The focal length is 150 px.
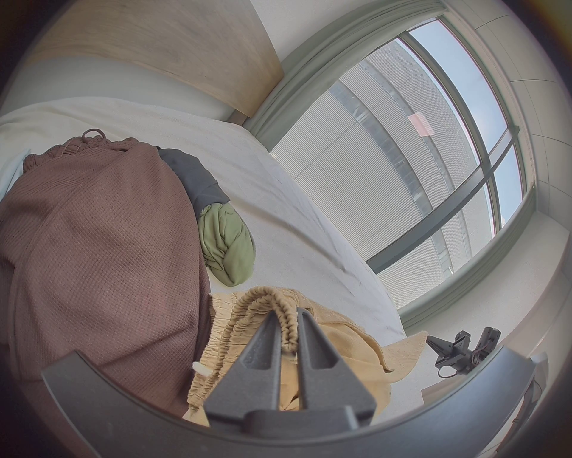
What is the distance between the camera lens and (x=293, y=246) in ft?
1.362

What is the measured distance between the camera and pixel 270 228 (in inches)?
15.25

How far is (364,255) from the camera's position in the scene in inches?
53.46

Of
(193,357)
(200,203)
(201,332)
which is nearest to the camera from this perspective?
(193,357)

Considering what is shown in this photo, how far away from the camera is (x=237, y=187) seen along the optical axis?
386 mm

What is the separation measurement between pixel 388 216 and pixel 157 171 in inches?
57.20

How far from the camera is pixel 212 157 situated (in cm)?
38.1

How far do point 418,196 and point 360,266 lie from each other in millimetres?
843

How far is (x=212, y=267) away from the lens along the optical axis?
198 mm

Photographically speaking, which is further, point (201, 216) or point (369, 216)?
point (369, 216)

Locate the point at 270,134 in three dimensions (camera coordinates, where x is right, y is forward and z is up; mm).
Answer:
(-108, 959, 650)

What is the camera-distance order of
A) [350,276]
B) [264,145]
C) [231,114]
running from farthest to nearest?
1. [264,145]
2. [231,114]
3. [350,276]

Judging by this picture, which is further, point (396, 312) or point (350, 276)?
point (396, 312)

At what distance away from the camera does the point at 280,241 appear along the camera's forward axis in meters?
0.382

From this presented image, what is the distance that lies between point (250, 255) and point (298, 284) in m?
0.149

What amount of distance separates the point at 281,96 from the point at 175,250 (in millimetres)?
1108

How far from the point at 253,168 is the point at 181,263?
1.665ft

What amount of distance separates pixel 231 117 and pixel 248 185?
788 millimetres

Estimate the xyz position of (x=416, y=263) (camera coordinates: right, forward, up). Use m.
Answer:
(1.237, 1.177, -0.322)

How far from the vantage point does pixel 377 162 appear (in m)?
1.018

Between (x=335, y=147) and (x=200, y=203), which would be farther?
(x=335, y=147)

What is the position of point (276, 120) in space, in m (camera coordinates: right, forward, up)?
(-0.067, 0.898, 0.723)

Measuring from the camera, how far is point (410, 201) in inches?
42.68
